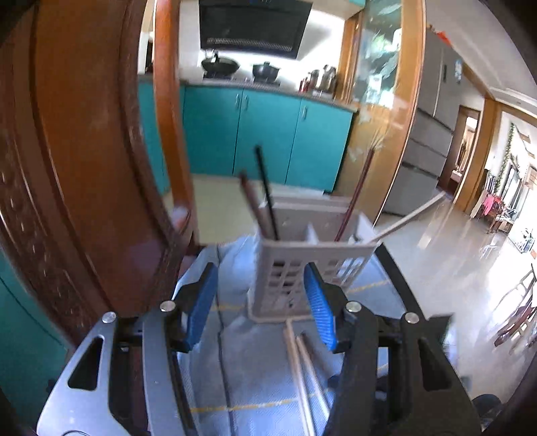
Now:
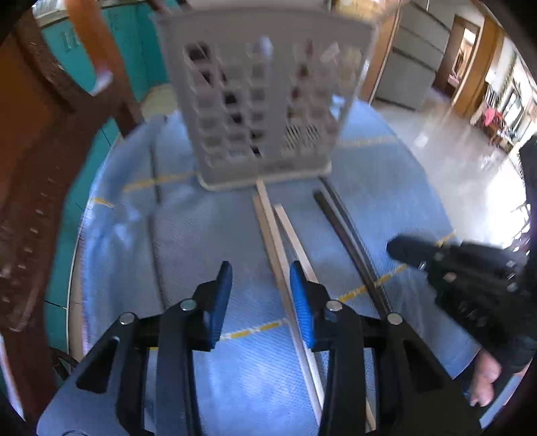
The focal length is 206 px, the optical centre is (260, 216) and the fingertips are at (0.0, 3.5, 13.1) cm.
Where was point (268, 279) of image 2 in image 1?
[288, 376]
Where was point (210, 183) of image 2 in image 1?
[257, 317]
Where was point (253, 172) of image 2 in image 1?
[285, 313]
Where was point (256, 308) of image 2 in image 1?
[280, 392]
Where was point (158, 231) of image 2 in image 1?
[223, 344]
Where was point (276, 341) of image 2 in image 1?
[290, 409]
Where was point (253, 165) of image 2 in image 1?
[286, 310]
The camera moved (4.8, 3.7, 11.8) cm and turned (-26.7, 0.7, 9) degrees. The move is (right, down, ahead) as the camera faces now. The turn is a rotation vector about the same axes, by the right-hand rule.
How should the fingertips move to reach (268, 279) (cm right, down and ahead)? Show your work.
Same point in image 1: (288, 376)
Lens distortion: too large to triangulate
Depth by eye: about 14.0 cm
Right of the camera: about 0.6 cm
Down from the camera: about 4.5 cm
Offset = (right, down, depth) - fingertips = (0.6, 4.5, 14.0) - (0.0, 3.5, 13.1) = (0.6, 1.0, 0.9) cm
Between the fingers? maybe
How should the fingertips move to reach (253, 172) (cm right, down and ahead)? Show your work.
Same point in image 1: (285, 313)
Lens distortion: too large to triangulate
Depth by eye: about 16.8 cm
Right of the camera = (x - centre x) * depth / focal length = (253 - 260) * 16.8 / 206 = -0.6 cm
Down from the camera = (y - centre y) * depth / focal length = (172 - 216) * 16.8 / 206 = -3.6 cm
Offset = (right, down, depth) - fingertips = (-0.6, -3.6, 16.8) - (0.0, 3.5, 13.1) = (-0.6, -7.1, 3.7) cm
Between the fingers? no
